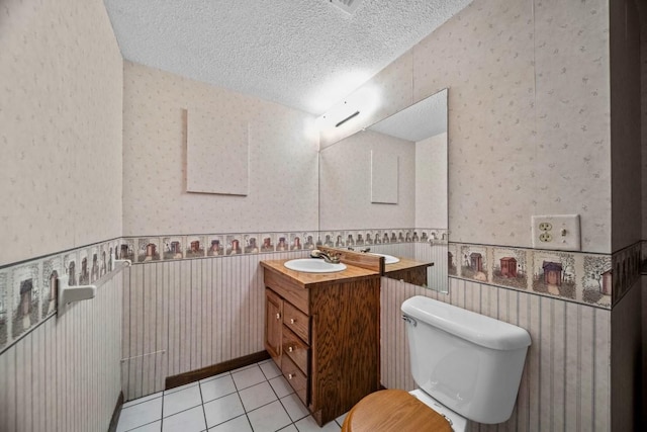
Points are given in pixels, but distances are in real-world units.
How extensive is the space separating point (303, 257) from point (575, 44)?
6.36ft

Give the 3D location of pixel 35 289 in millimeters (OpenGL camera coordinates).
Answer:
(-748, -192, -641)

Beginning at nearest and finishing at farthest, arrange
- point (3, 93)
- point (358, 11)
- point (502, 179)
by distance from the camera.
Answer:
point (3, 93) < point (502, 179) < point (358, 11)

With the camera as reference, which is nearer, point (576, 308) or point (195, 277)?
point (576, 308)

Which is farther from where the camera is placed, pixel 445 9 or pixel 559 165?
pixel 445 9

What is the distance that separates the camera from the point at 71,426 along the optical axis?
82 centimetres

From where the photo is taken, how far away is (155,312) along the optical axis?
1.63 m

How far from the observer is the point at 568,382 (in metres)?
0.82

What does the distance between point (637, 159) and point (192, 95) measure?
2436 mm

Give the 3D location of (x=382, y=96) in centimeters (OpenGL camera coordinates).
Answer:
(39, 79, -162)

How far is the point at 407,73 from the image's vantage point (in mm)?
1442

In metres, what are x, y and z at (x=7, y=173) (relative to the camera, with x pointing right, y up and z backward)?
(-0.70, 0.09, -0.55)

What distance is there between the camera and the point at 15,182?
57cm

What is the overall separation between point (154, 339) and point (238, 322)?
54 cm

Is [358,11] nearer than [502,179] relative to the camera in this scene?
No

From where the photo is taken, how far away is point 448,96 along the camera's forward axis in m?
1.20

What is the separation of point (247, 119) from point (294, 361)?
1765mm

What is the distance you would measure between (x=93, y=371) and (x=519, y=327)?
5.66ft

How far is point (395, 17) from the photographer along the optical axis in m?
1.22

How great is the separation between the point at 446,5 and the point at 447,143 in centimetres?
63

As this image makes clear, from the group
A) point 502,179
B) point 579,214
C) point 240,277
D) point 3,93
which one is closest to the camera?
point 3,93

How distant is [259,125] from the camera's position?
6.57 feet

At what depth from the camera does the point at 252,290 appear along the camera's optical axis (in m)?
1.97
